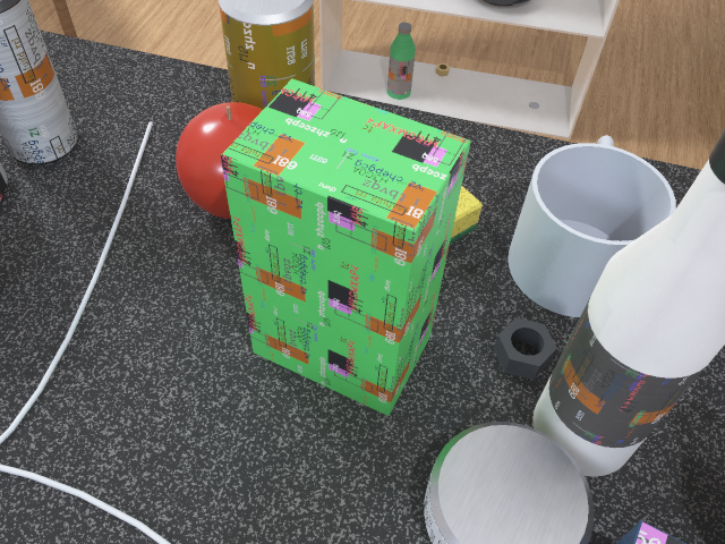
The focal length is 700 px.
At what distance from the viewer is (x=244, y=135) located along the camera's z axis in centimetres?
32.0

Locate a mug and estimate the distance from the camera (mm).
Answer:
(589, 205), 506 mm

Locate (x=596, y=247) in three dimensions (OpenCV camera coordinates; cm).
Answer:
(13.9, -1.5, 41.7)

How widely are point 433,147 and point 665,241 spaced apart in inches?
4.20

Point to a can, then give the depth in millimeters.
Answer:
[267, 47], 480 millimeters

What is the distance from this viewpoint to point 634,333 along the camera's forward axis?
0.986 ft

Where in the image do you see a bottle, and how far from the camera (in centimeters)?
(672, 295), 28.4 centimeters

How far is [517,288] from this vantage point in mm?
486

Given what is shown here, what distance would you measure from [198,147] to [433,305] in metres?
0.188

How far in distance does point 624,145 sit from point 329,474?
1.488 m

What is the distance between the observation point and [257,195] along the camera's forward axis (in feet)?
1.052

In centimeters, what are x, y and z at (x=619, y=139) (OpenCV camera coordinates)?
(61.7, -31.8, 168.4)

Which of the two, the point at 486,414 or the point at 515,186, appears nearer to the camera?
the point at 486,414

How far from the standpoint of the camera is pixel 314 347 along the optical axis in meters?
0.402

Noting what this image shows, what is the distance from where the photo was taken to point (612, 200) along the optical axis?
1.614ft

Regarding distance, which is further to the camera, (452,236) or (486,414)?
(452,236)

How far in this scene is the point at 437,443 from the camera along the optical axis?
413 mm

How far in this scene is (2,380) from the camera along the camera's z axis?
427 mm

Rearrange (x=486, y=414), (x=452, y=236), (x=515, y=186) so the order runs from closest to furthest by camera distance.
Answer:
(x=486, y=414), (x=452, y=236), (x=515, y=186)

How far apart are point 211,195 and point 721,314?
1.036ft
